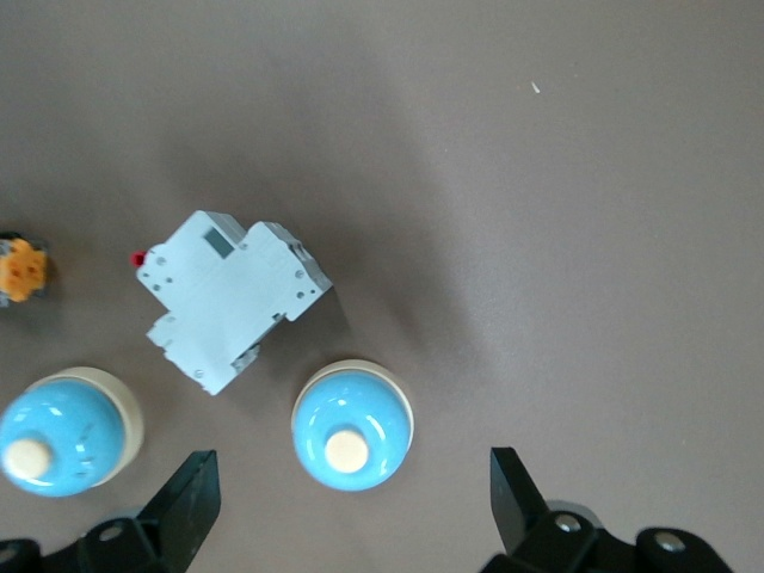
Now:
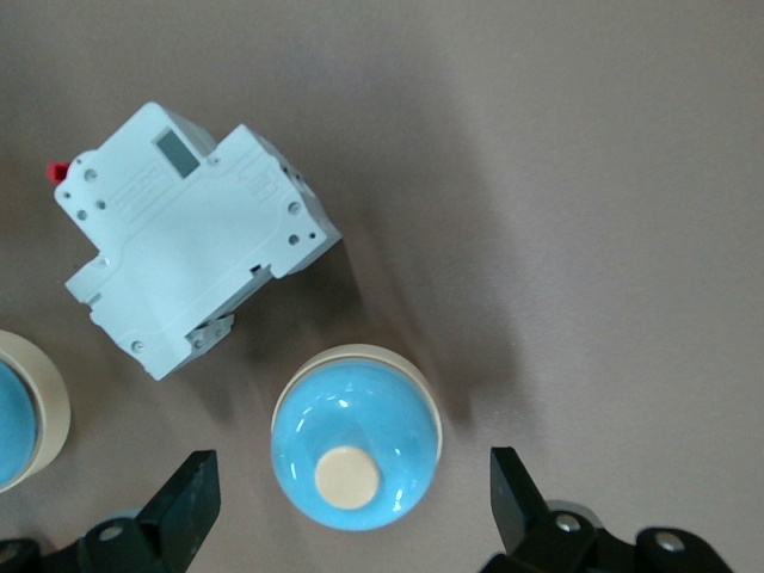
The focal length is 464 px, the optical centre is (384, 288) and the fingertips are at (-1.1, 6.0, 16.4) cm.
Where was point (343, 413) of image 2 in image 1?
[341, 409]
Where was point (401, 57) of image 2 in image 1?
[366, 156]
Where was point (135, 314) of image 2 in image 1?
[196, 352]
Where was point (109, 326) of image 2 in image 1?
[178, 361]
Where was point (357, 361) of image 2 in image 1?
[349, 372]
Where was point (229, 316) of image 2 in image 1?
[256, 347]
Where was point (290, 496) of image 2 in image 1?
[309, 469]
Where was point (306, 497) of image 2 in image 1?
[320, 468]
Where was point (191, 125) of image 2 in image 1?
[226, 221]
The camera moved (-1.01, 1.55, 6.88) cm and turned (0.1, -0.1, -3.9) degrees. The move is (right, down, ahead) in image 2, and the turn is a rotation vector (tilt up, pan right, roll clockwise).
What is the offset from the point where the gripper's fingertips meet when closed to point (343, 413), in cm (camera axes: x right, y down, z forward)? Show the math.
In image 1: (341, 409)
Lens distortion: small
Corrected for the turn = (341, 409) rotated by (-0.1, 0.1, 3.9) degrees = (334, 407)
Disparity in x = 334 - 343 = -9 px, too small to triangulate
Depth by eye ≈ 14.6 cm
Right of the camera = (x - centre x) × depth / focal length = (343 - 384) × 14.6 / 464 = -1.3 cm
Down from the camera = (y - centre y) × depth / focal length = (413 - 288) × 14.6 / 464 = 3.9 cm
Offset = (right, down, depth) - fingertips = (-1.3, 3.9, 14.6) - (-1.1, 6.0, 16.4) = (-0.2, -2.1, -1.8) cm
If I closed now, would that point be between the fingertips? no
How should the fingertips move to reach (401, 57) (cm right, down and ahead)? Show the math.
In image 1: (366, 156)
Lens distortion: small
Corrected for the turn = (366, 156) rotated by (-0.1, 0.1, 3.9) degrees = (376, 156)
Disparity in y = 156 - 57 = 99 px
Pixels from centre = 156 - 288 = -132 px
Depth = (focal length × move down - pixels from centre × move ahead) / disparity = (464 × 1.55 - (-132) × 6.88) / 99 = (719.2 - (-908.16)) / 99 = 1627.36 / 99 = 16.4 cm
Right of the camera = (x - centre x) × depth / focal length = (401 - 384) × 16.4 / 464 = 0.6 cm
Down from the camera = (y - centre y) × depth / focal length = (57 - 288) × 16.4 / 464 = -8.2 cm
Offset = (right, down, depth) - fingertips = (0.6, -8.2, 16.4) - (-1.1, 6.0, 16.4) = (1.7, -14.2, 0.0) cm
If I closed now, would that point be between the fingertips? no
